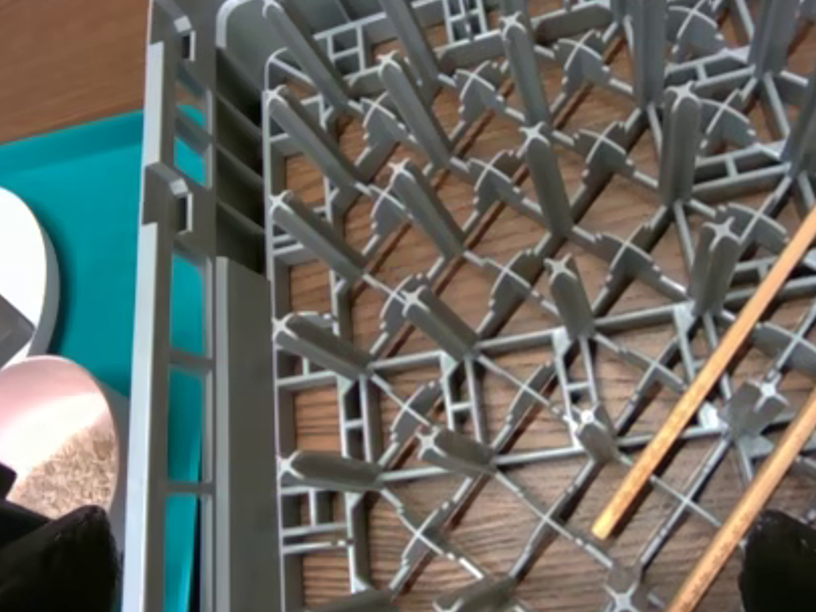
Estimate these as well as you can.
sideways move needed to align with the grey dish rack at pixel (190, 184)?
Answer:
Probably 11.1 cm to the left.
What distance is the grey dish rack at pixel (190, 184) from the camera at?
Answer:
I'd say 30.4 cm.
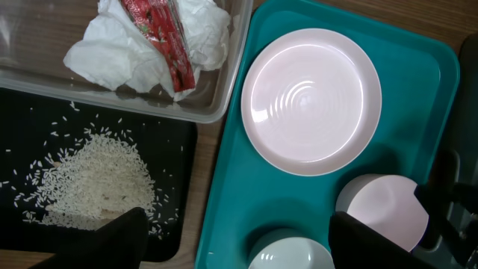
sideways move needed to align with the red wrapper at pixel (173, 52)?
Answer:
Probably 7.2 cm to the left.
What distance is the red wrapper at pixel (173, 52) from the camera at?
Answer:
I'd say 26.3 cm.
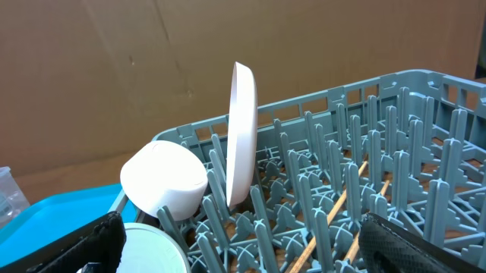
What distance is the plate at pixel (243, 136) from the camera at?
Answer:
I'd say 24.1 cm.
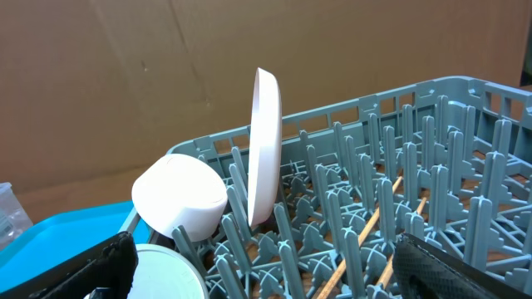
What distance is the plate at pixel (266, 141) from the camera at?
Answer:
I'd say 24.1 cm.
